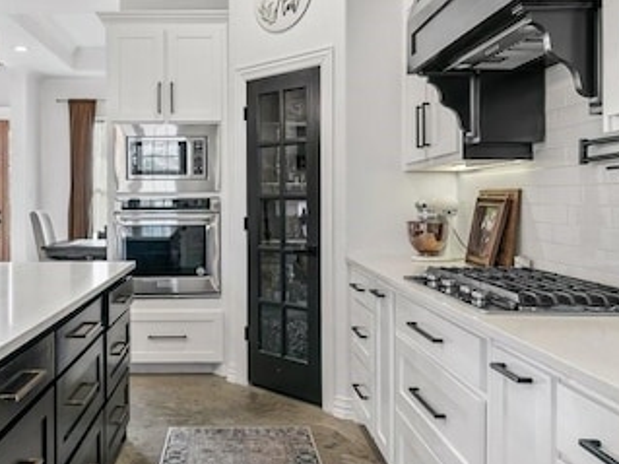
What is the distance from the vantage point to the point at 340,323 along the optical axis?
3.65 metres

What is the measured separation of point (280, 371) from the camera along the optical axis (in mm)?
3964

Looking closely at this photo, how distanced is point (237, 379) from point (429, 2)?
2.70 m

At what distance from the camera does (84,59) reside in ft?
26.4

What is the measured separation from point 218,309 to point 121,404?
147 centimetres

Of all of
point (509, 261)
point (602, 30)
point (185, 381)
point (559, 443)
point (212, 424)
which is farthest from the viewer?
point (185, 381)

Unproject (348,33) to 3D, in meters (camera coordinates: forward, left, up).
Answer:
(3.55, -0.20, 1.10)

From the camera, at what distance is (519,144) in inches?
103

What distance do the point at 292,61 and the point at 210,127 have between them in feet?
2.69

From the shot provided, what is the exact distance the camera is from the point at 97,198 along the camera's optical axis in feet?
28.4

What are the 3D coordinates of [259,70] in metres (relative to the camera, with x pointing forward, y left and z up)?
(3.97, 0.33, 1.02)

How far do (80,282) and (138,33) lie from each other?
2.52 meters

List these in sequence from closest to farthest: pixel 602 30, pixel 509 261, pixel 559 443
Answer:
pixel 559 443
pixel 602 30
pixel 509 261

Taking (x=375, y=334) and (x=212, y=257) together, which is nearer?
(x=375, y=334)

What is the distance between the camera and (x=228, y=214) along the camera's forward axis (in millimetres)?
4208

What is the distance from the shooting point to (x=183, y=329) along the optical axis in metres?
4.30

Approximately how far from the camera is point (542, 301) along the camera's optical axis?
1.78m

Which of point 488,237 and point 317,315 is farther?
point 317,315

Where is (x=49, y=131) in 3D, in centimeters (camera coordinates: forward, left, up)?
(854, 367, 142)

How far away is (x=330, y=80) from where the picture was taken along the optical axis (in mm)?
3624

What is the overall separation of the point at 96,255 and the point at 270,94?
367cm

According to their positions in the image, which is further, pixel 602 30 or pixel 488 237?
pixel 488 237

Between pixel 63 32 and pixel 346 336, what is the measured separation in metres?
5.30
